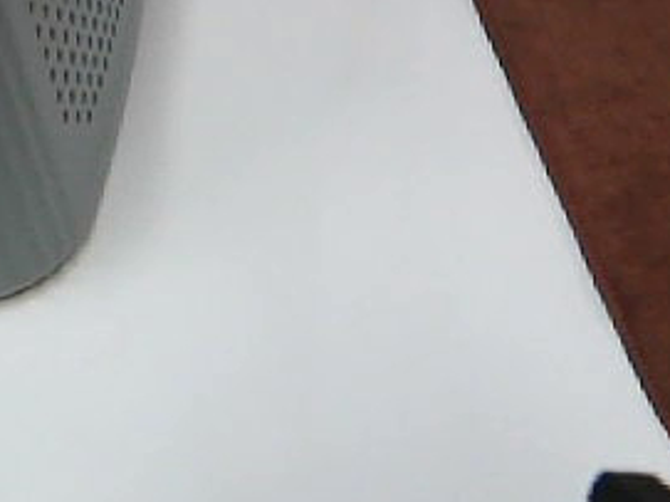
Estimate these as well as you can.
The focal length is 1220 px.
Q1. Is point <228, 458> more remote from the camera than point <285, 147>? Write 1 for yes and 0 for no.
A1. 0

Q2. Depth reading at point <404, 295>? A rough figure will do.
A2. 45 cm

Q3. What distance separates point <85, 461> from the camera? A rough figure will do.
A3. 41 cm

